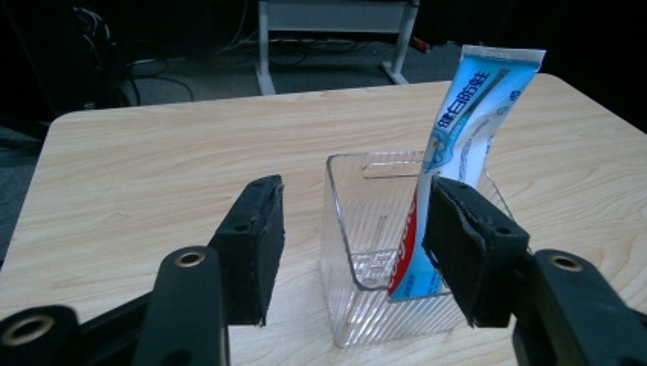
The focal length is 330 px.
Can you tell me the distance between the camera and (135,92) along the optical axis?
1.478 m

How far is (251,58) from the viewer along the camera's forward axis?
5.943 ft

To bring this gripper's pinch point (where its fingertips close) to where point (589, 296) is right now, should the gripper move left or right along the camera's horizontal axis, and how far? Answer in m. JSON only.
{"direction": "right", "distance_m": 0.036}

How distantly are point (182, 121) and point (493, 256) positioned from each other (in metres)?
0.402

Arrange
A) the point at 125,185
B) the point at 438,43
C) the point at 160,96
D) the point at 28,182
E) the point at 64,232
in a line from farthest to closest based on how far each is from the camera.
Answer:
the point at 438,43, the point at 160,96, the point at 28,182, the point at 125,185, the point at 64,232

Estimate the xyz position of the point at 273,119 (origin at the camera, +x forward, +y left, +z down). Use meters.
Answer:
(0.425, 0.064, -0.082)

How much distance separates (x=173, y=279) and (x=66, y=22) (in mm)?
1489

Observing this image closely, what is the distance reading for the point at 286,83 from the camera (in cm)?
168.7

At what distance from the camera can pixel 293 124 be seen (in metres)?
0.423

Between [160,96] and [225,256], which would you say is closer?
[225,256]

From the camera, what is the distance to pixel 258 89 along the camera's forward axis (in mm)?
1619

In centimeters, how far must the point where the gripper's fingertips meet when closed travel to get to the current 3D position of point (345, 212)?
14.3

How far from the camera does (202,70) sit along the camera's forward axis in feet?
5.487

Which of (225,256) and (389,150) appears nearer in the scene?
(225,256)

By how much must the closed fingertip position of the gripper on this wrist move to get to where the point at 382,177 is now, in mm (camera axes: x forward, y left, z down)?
(124, -32, -12)

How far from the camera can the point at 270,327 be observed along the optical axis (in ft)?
0.819

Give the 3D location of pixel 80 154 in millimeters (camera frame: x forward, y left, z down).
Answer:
(347, 257, -30)

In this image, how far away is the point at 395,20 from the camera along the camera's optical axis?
163.1 cm

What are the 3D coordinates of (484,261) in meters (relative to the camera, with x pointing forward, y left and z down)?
(0.071, -0.035, 0.017)

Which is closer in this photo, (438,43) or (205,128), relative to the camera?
(205,128)

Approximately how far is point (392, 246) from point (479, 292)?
0.229m

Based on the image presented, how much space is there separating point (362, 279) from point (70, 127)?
14.34 inches

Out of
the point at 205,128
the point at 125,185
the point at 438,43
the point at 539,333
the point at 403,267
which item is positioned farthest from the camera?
the point at 438,43

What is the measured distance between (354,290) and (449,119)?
0.395 ft

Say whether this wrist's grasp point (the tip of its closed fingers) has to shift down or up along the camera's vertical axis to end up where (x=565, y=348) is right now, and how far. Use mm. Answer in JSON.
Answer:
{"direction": "down", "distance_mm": 18}

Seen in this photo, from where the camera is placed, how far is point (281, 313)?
0.258 m

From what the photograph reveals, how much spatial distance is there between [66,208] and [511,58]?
0.373 metres
